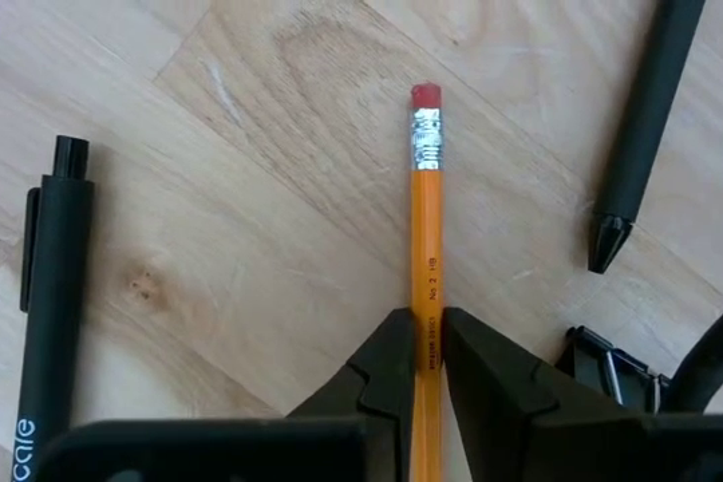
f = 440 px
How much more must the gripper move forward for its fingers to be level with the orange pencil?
0.7 cm
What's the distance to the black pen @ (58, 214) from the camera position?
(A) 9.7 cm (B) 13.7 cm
A
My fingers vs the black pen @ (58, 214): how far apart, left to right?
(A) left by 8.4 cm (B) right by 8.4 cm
A
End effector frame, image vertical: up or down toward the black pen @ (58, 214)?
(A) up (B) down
A
